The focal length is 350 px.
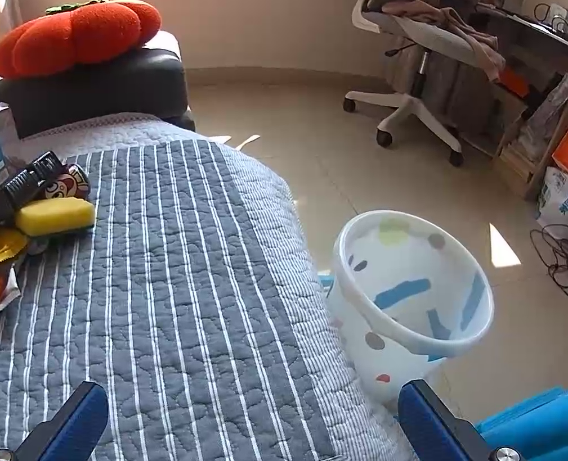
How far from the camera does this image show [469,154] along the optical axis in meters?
1.414

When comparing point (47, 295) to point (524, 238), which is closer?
point (47, 295)

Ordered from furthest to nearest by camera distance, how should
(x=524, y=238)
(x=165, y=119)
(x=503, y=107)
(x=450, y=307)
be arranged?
(x=503, y=107) → (x=524, y=238) → (x=165, y=119) → (x=450, y=307)

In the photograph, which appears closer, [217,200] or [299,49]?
[217,200]

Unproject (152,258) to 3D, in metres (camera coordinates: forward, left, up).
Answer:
(0.356, 0.142, -0.028)

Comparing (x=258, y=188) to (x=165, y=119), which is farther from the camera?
(x=165, y=119)

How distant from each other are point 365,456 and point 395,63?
1882 millimetres

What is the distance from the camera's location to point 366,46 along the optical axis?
164.9 centimetres

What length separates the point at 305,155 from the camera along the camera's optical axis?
112.8 centimetres

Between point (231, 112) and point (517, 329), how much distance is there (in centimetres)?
123.0

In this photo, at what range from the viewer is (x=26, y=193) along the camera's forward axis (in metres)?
0.315

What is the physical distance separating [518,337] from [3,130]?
1.116 m

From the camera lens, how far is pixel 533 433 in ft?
0.819

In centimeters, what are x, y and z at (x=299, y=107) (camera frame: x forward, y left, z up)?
(145.6, -7.3, 54.4)

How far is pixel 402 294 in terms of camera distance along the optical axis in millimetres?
464

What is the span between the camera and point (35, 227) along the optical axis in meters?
0.299

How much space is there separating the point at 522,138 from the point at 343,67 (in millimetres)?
969

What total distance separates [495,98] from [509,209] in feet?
2.864

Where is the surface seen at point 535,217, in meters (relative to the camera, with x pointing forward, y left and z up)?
(1.135, -1.015, 0.098)

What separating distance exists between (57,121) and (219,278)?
0.515m

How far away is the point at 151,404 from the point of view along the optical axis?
23.6 centimetres

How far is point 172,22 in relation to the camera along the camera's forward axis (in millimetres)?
1357

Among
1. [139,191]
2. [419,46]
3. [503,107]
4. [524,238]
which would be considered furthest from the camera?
[503,107]
